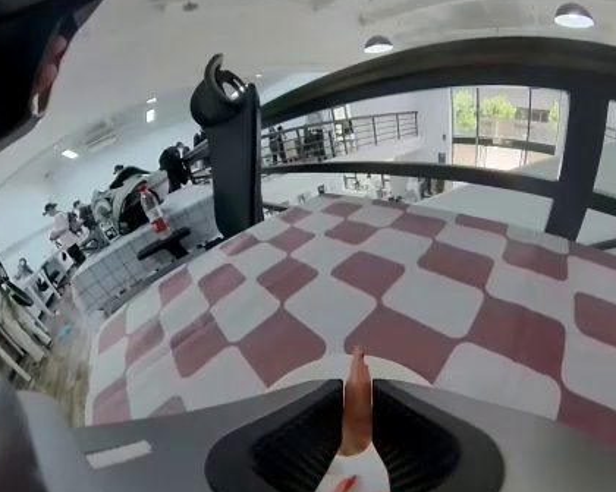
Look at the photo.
Prompt: At what distance from the camera does the orange shrimp at [354, 416] appear (m)? No need to be exact. Return JSON.
Response: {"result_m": 0.09}

Prompt: Q: distance between pixel [424, 459] and the orange shrimp at [354, 416] (m)? No need to be exact. Return JSON.
Response: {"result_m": 0.04}

Prompt: Any idea how far pixel [407, 457] is from pixel [273, 415] (m)? No need to be exact. Return JSON.
Response: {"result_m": 0.06}

Prompt: depth of pixel [335, 164]
Measure in m. No need to be exact. Return JSON.
Response: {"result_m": 0.60}

Prompt: distance camera pixel [273, 415]
Measure in m. No need to be exact. Return JSON.
Response: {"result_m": 0.07}

Prompt: Estimate depth: pixel [407, 457]. Measure in m. No need to be exact. Return JSON.
Response: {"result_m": 0.06}

